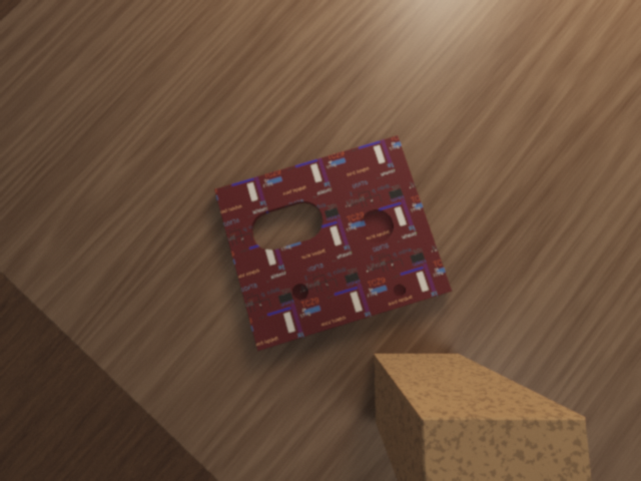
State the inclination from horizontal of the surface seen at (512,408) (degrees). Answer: 90
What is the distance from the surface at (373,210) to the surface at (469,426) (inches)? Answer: 7.7
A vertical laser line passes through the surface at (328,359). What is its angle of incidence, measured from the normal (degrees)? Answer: 0
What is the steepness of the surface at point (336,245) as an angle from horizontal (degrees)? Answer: 0
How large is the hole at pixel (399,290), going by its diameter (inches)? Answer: 0.4
